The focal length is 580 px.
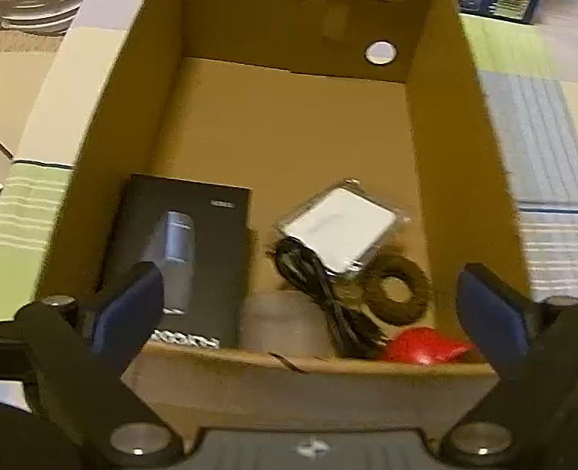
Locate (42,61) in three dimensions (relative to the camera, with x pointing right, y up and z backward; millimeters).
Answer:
(-411, 272, -870)

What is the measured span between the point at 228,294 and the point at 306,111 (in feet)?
0.701

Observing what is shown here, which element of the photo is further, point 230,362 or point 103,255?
point 103,255

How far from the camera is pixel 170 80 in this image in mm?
463

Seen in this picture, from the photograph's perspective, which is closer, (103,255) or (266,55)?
(103,255)

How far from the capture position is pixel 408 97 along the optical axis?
49.2 centimetres

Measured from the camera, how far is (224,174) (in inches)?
17.11

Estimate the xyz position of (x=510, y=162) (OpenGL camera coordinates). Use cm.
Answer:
(19.2, 5.9, -47.8)

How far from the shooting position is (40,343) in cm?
8.6

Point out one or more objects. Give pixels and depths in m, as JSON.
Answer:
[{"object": "black carton", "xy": [181, 253], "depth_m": 0.334}]

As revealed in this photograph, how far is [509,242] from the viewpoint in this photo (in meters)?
0.275

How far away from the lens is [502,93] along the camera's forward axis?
0.530 metres

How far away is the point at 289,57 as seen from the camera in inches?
19.44

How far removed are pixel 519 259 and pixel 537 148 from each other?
276 mm

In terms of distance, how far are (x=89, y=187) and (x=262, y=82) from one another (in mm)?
247

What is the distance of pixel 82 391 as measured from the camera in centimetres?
7.4

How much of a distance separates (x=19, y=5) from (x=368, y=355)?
103.3 cm

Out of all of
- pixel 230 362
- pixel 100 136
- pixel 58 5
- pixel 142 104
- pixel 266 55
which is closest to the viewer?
pixel 230 362
